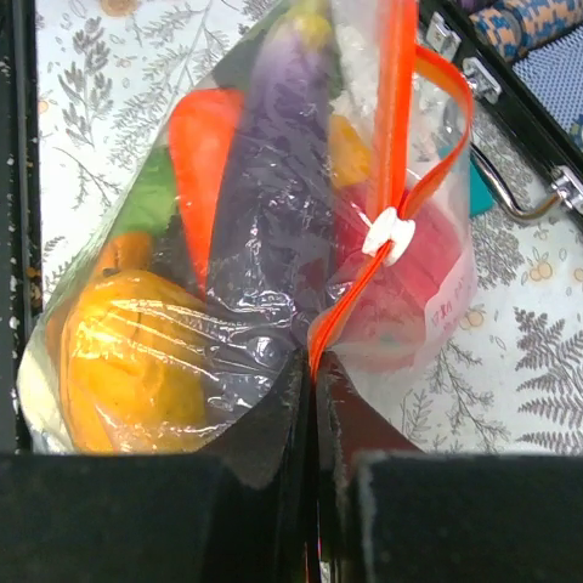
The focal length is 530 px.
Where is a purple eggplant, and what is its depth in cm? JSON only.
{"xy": [271, 254], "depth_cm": 16.5}
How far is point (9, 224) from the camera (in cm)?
34.2
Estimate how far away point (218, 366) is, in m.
0.160
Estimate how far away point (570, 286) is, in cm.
34.7
